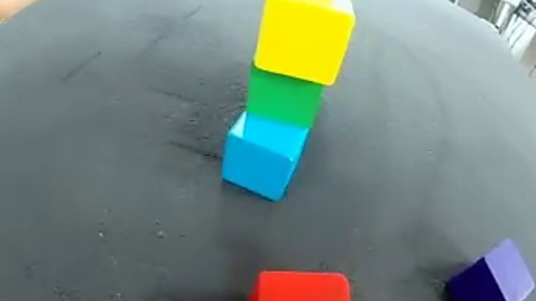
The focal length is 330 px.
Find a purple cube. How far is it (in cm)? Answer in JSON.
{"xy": [494, 284], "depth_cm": 10.8}
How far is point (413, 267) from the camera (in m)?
0.141
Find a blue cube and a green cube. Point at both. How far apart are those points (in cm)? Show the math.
Blue cube: pixel (262, 152), depth ≈ 13.6 cm
Green cube: pixel (276, 97), depth ≈ 13.3 cm
Gap across the image ≈ 2.4 cm
Depth gap = 13.6 - 13.3 = 0.3 cm
Distance = √(gap across the image² + depth gap²) = √(2.4² + 0.3²) = 2.4 cm
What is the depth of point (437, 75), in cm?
26.8
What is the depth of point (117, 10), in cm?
27.0
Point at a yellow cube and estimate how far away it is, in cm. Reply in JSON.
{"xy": [307, 22], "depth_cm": 9.8}
